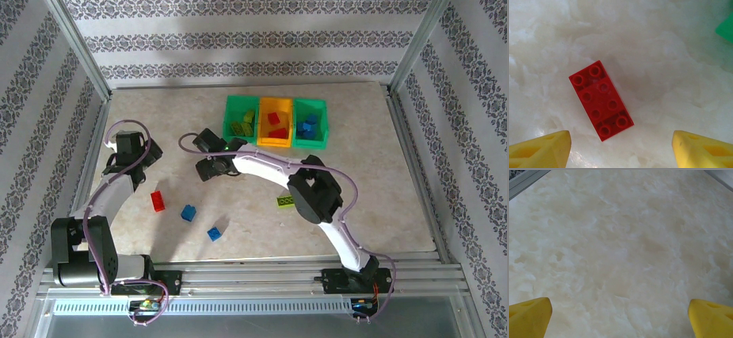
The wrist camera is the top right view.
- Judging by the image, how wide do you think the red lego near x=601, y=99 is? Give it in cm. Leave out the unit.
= 3.1
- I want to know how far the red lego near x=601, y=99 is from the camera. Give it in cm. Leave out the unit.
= 11.8
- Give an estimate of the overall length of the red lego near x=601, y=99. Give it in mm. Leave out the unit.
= 63
